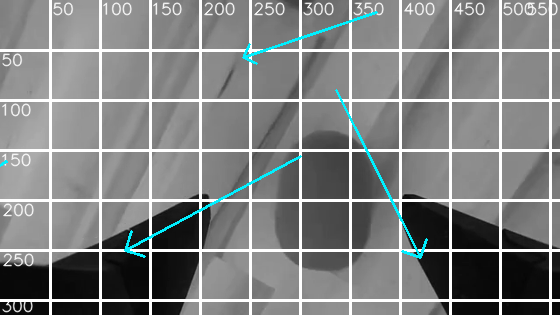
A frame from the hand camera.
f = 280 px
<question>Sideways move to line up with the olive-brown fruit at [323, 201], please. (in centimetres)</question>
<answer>0.8 to the right</answer>
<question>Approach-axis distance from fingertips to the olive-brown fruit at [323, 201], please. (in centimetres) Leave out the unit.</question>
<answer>1.7</answer>
